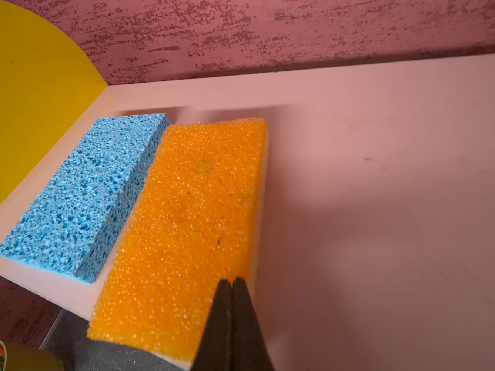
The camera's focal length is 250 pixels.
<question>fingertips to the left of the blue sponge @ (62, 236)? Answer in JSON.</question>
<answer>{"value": false}</answer>
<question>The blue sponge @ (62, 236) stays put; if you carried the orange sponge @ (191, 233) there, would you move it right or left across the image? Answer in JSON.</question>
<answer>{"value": "left"}</answer>
